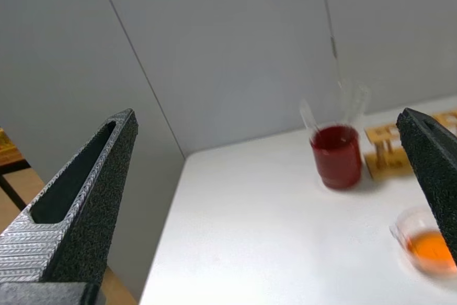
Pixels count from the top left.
Question: How long is the dark red cup, as best you can tell? Round it.
Answer: roughly 11 centimeters

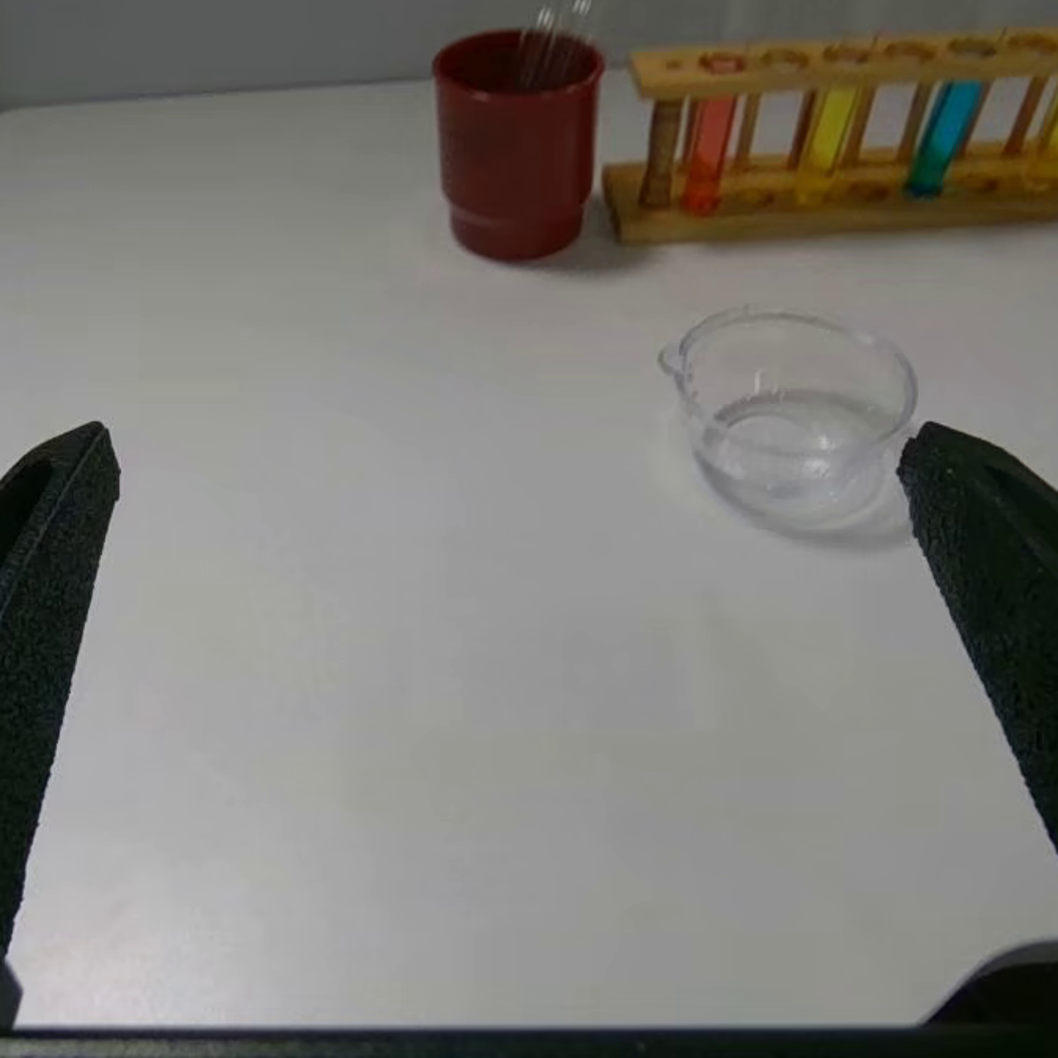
Question: How long is the cup located at <513, 132>, as best you can tell? Round it.
Answer: roughly 11 centimeters

